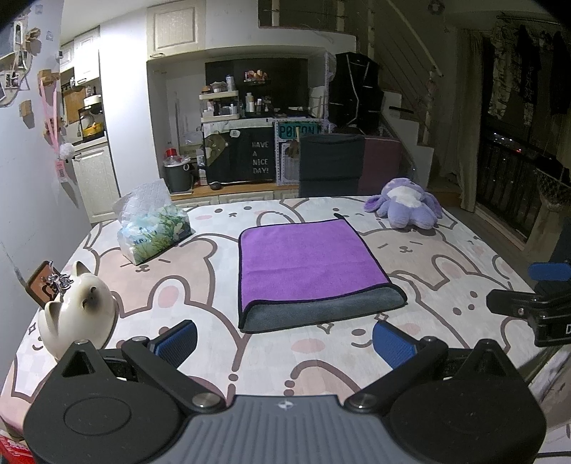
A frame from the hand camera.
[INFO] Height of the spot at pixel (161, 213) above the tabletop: 85 millimetres
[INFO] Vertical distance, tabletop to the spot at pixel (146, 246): 41 millimetres
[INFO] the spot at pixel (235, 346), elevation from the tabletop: 0 millimetres
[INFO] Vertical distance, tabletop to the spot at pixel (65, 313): 92 millimetres
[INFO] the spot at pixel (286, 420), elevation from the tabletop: 277 millimetres
